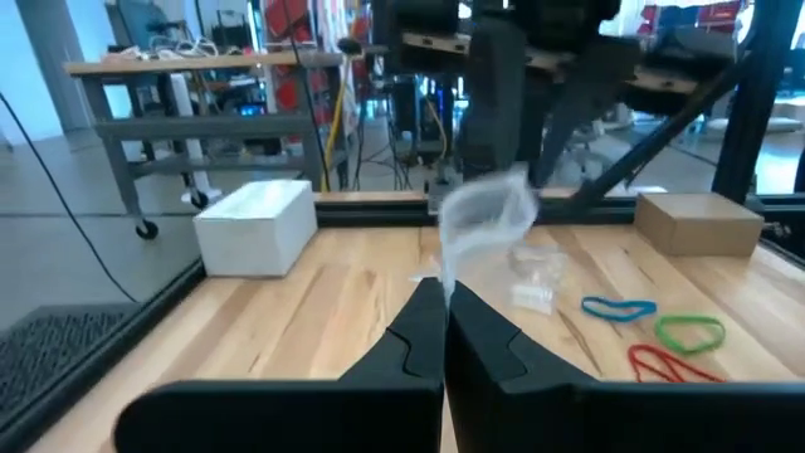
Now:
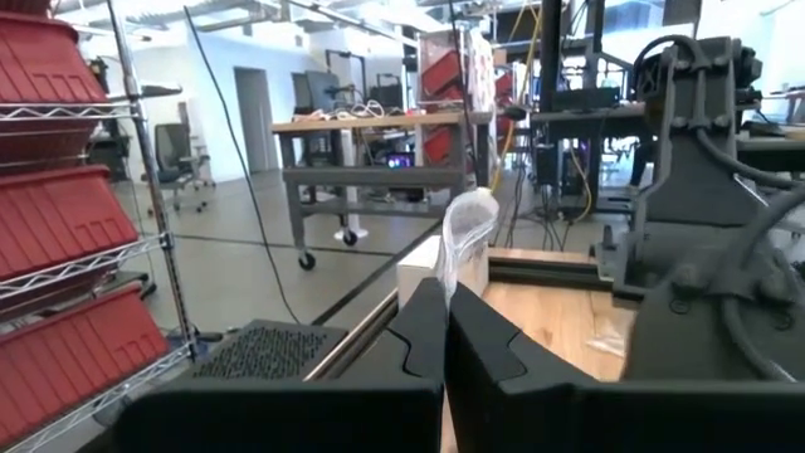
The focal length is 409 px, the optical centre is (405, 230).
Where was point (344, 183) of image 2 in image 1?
[179, 136]
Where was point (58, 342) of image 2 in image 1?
out of view
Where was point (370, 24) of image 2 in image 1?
out of view
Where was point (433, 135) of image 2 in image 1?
[284, 81]
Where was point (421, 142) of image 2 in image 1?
[273, 89]
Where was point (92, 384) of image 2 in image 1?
out of view
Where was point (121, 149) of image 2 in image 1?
out of view
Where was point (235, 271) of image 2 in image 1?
[50, 251]
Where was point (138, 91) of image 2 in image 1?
out of view
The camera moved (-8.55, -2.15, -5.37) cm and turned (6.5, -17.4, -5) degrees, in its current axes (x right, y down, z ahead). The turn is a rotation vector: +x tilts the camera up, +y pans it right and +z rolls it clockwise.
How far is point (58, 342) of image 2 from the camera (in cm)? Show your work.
In image 1: out of view, so can't triangulate
Estimated depth ≈ 95.7 cm
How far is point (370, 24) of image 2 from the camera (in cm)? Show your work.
In image 1: out of view, so can't triangulate
Estimated depth ≈ 505.1 cm
